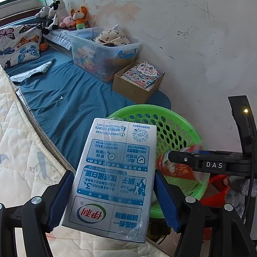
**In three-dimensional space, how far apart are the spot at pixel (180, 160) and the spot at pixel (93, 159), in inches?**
5.6 in

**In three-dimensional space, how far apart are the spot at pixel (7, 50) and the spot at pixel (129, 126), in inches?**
54.1 in

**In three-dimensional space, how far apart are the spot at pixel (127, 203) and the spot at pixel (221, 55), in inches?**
31.3 in

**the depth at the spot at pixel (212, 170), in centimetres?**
14.5 cm

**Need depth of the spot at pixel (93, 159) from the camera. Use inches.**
4.3 in

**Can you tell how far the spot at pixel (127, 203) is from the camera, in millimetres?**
90 mm

